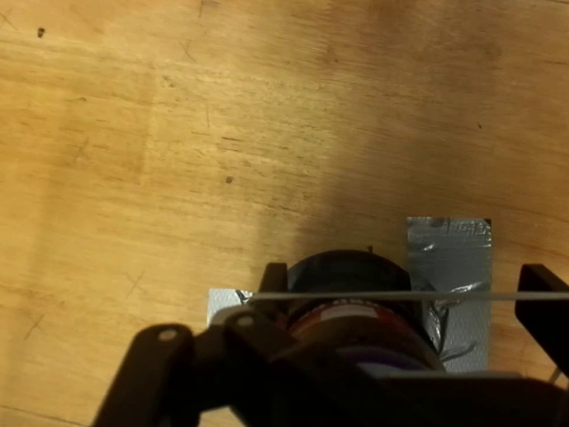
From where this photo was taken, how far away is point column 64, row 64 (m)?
Roughly 0.274 metres.
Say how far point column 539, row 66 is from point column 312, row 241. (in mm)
About 166 millimetres apart.
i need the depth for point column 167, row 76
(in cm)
Estimated at 26.6 centimetres.
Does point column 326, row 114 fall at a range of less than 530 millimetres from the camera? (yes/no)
Yes
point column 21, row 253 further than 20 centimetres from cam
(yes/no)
Yes
